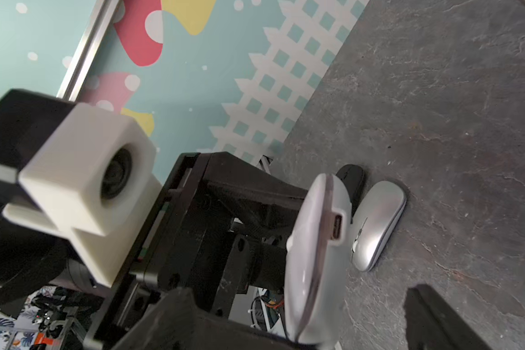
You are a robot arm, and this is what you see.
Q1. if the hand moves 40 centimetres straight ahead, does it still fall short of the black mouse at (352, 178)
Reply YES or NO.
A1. NO

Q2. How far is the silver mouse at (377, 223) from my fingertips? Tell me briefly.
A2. It's 29.6 centimetres.

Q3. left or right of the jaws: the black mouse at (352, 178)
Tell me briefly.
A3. Right.

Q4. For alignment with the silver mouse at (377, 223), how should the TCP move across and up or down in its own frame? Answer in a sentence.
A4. The gripper should go 9.3 centimetres to the right and 16.5 centimetres down.

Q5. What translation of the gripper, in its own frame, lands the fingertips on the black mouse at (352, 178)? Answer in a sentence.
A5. Go 7.4 centimetres to the right, 15.7 centimetres down and 30.9 centimetres forward.

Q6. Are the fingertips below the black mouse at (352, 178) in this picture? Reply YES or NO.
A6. YES.

